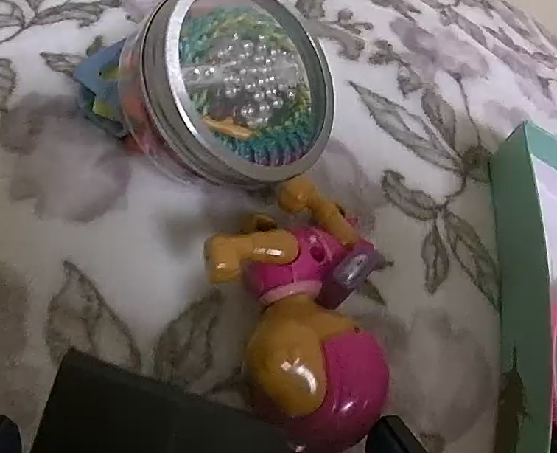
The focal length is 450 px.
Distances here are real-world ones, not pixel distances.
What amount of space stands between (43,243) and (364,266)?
0.326ft

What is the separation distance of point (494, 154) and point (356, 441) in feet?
0.53

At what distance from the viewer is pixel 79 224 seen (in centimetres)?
13.8

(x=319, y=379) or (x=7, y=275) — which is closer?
(x=319, y=379)

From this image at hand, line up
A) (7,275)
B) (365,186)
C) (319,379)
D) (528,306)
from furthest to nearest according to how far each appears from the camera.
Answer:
(365,186), (528,306), (7,275), (319,379)

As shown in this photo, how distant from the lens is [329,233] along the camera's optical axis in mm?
136

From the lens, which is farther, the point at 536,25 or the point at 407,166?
the point at 536,25

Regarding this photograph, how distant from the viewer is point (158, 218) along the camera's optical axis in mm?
146

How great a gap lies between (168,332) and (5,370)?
51 mm

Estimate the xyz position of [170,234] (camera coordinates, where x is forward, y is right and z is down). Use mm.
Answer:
(144, -35, 3)

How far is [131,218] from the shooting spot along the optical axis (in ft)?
0.47

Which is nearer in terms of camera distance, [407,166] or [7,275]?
[7,275]

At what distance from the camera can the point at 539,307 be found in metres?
0.14

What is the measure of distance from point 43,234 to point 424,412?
0.14 m

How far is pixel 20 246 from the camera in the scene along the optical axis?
0.420 ft

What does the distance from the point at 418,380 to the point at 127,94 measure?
0.436ft

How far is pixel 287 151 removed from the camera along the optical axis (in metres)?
0.14

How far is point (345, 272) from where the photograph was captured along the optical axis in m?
0.12

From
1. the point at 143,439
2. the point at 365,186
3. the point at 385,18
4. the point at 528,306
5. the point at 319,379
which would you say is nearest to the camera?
the point at 143,439

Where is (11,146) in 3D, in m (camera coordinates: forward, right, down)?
(0.145, -0.097, -0.033)

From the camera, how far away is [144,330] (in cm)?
12.6

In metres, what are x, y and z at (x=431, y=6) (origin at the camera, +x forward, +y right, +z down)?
(0.281, 0.113, -0.156)

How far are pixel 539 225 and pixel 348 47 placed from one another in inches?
4.97
